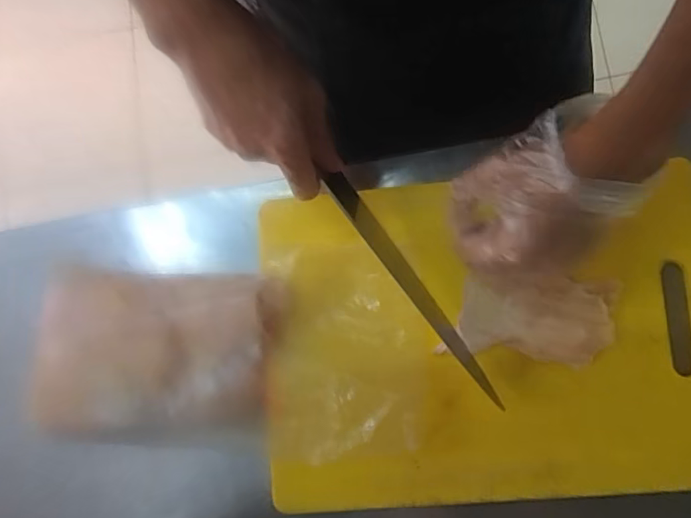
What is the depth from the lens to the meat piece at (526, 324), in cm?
40.7
